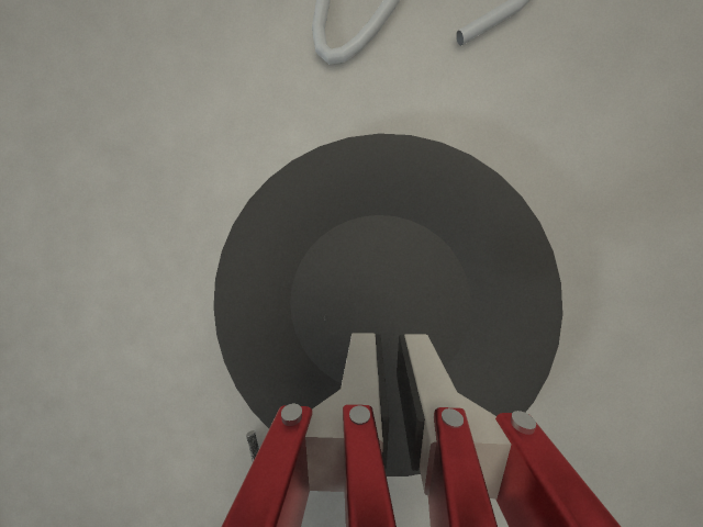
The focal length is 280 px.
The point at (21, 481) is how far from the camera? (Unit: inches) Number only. 6.9
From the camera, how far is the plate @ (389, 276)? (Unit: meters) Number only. 0.143
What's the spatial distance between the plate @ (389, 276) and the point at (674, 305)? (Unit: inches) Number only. 5.5
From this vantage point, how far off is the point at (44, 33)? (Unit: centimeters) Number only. 15.8
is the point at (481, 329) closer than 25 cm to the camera Yes
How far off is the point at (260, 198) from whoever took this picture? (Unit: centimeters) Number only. 13.6
